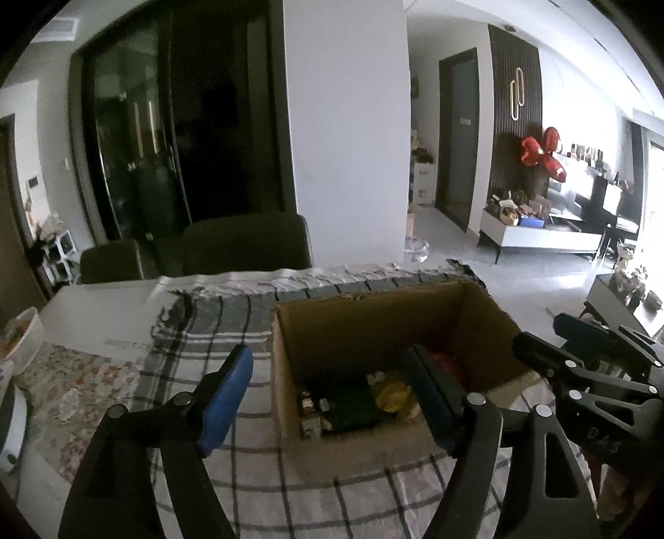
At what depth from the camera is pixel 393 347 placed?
311 mm

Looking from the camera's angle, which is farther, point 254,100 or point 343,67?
point 254,100

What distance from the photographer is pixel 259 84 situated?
994mm

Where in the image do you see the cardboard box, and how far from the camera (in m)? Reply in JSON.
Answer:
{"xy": [374, 328], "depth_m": 0.285}

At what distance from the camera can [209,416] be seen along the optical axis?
70mm

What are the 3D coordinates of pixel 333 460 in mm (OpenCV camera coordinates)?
(3, 141, 166)

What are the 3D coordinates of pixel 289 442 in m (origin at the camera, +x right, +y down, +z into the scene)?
(-0.025, 0.101, 0.136)

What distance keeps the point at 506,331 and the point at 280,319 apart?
0.779 ft

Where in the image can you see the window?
(654, 199)

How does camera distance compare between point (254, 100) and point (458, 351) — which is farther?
point (254, 100)

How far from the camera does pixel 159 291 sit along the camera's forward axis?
0.54 m

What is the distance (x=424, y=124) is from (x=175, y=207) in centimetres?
339.9

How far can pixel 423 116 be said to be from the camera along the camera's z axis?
2.96 metres

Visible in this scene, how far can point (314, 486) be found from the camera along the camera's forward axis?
21.6 centimetres

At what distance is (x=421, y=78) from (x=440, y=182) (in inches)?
65.61

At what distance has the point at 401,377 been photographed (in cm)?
32.4

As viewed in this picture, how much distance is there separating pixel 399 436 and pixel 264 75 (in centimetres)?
144.6

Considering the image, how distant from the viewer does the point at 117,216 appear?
50.97 inches

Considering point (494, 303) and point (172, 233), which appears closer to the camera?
point (494, 303)
